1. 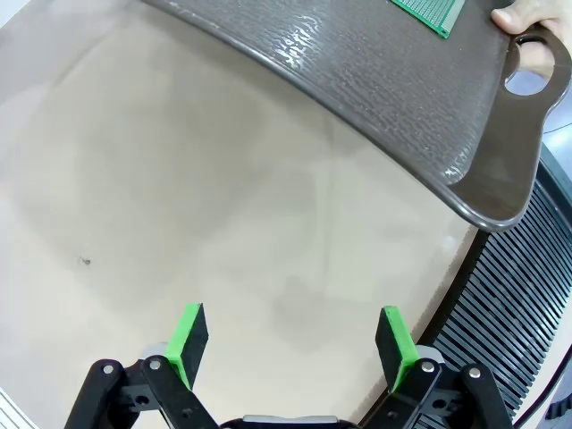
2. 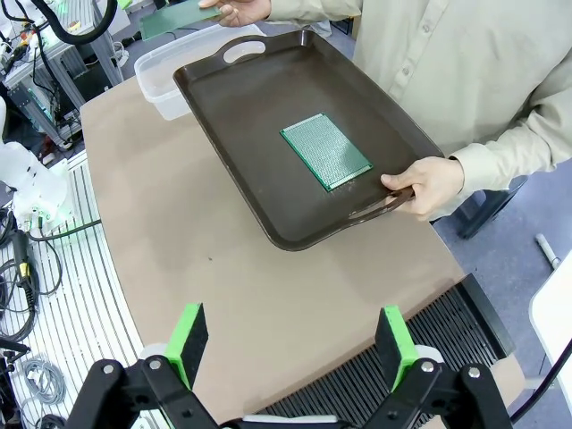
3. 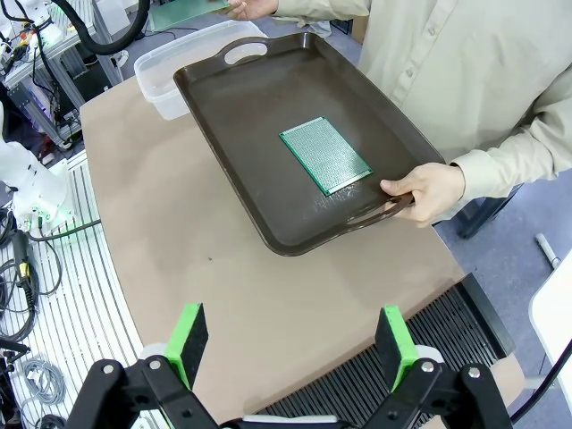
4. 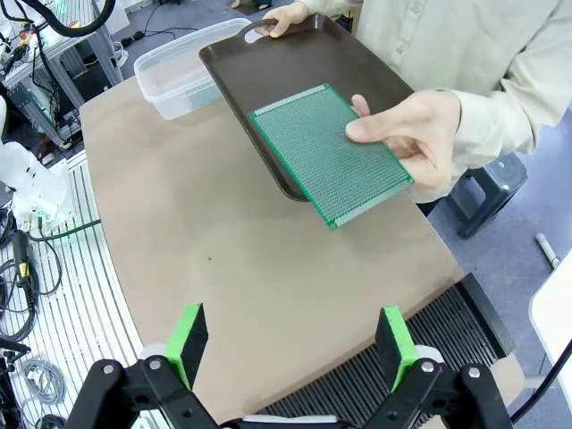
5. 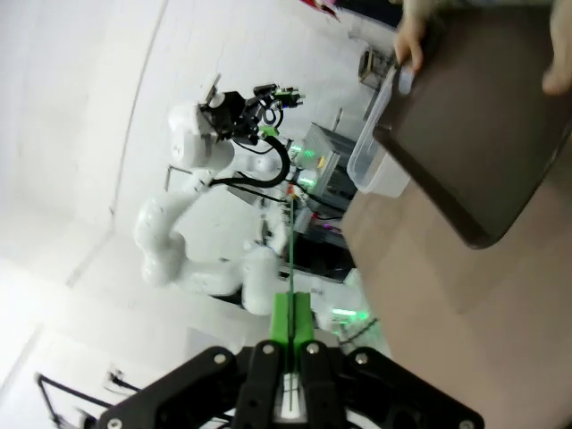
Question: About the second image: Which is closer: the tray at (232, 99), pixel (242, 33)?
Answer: tray at (232, 99)

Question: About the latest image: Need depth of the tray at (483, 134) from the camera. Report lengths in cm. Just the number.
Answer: 34.4

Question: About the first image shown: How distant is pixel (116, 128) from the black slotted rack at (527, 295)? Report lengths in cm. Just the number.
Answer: 46.4

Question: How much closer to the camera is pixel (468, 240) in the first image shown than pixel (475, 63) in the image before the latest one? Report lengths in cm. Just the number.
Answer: 10.9

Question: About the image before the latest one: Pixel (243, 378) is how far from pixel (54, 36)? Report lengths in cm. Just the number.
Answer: 176.2

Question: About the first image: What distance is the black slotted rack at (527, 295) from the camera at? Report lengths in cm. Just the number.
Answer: 28.3

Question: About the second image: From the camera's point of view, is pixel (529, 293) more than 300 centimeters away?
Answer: No

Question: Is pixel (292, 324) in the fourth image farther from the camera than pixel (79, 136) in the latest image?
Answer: No

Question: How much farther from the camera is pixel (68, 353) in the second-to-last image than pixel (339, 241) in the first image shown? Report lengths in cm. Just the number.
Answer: 35.0

